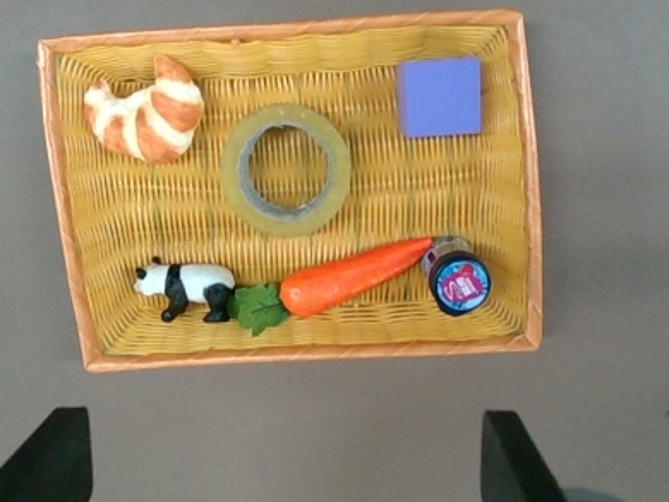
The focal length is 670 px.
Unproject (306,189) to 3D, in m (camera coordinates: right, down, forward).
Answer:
(-0.026, -0.057, 0.609)

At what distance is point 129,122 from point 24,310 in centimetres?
22.4

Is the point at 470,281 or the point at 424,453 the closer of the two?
the point at 470,281

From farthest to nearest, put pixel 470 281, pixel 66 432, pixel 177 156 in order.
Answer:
pixel 177 156, pixel 470 281, pixel 66 432

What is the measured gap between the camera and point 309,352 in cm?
57.7

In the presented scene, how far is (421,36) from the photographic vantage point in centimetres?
54.1

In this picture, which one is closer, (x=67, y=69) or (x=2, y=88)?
(x=67, y=69)

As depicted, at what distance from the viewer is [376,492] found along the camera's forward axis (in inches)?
26.61

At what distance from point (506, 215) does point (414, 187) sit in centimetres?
8.6

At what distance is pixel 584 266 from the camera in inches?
24.64

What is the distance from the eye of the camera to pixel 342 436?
2.177ft

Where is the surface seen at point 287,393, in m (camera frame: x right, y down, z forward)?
(-0.046, 0.136, 0.654)

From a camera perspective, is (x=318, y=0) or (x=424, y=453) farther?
(x=424, y=453)

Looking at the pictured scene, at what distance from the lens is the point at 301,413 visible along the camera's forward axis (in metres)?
0.66

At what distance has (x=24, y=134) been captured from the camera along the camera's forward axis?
1.977 feet

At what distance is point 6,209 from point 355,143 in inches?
13.15

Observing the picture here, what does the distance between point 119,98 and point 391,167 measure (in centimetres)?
24.8

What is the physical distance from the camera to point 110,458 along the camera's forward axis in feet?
2.20

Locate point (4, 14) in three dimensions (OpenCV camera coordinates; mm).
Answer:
(-299, -214, 579)

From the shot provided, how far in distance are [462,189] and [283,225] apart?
0.17 meters

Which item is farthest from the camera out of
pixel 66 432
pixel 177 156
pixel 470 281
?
pixel 177 156

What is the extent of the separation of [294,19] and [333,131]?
0.12m

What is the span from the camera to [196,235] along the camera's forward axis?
61.8cm
